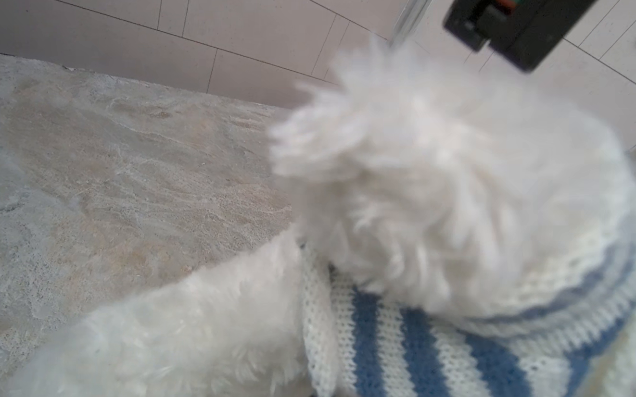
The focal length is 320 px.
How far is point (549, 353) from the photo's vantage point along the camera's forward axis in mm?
64

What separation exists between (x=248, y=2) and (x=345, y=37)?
0.731 feet

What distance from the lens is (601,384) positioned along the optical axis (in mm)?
68

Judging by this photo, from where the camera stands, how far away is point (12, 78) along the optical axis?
0.375 meters

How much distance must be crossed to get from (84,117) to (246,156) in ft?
0.626

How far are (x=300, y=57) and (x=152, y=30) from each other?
271 millimetres

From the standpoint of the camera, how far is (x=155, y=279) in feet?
0.928

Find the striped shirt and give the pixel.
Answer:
(451,367)

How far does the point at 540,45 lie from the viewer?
8.6 cm

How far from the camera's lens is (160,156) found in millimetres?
396

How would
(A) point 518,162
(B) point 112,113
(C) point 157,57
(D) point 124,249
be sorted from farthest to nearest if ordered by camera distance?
1. (C) point 157,57
2. (B) point 112,113
3. (D) point 124,249
4. (A) point 518,162

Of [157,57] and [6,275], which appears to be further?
[157,57]

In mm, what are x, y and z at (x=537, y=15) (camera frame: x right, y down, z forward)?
(54, -41, 83)

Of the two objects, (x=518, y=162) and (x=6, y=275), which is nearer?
(x=518, y=162)

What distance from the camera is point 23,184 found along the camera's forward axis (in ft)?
0.954

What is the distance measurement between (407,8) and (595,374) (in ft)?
2.607

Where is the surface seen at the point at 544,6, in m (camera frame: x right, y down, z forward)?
(0.055, -0.043, 0.082)

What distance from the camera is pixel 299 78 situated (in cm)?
71.6
